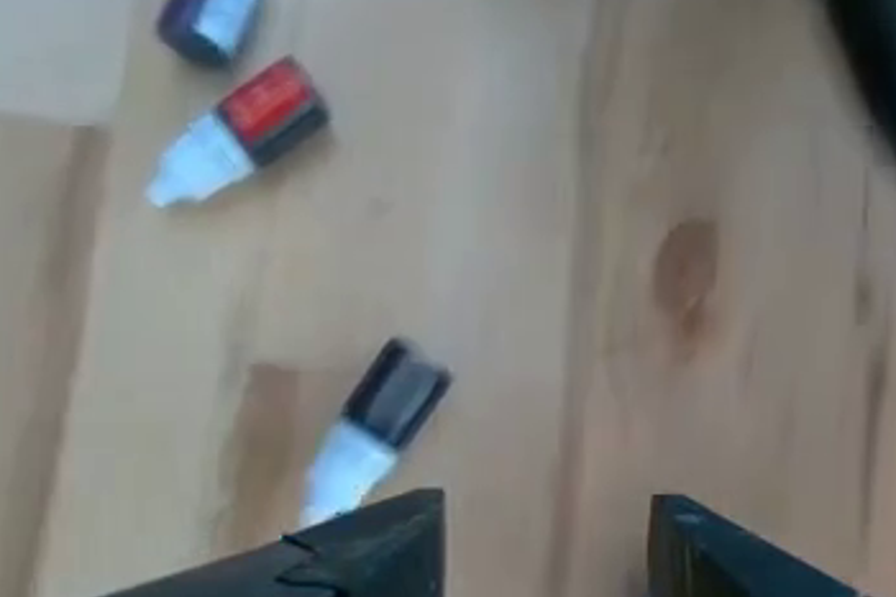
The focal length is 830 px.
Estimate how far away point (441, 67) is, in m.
0.218
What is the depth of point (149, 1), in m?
0.215
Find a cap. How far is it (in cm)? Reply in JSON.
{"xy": [203, 165], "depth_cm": 20.0}
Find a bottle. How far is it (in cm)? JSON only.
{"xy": [211, 11], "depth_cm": 20.0}
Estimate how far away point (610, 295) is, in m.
0.216
